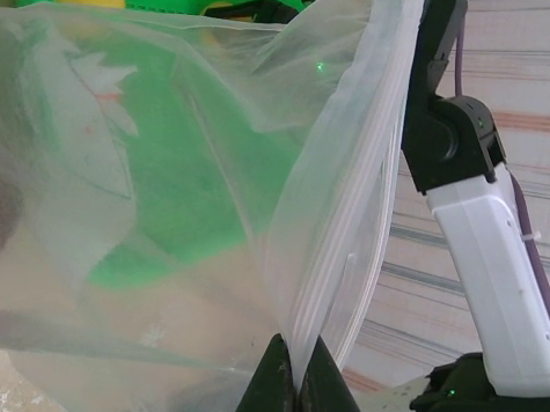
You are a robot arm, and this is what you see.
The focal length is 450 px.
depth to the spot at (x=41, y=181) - 0.224 metres
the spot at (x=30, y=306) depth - 0.247 metres
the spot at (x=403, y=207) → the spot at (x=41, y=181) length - 0.707 metres
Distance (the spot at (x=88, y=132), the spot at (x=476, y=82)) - 0.739 metres
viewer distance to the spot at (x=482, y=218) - 0.337 metres
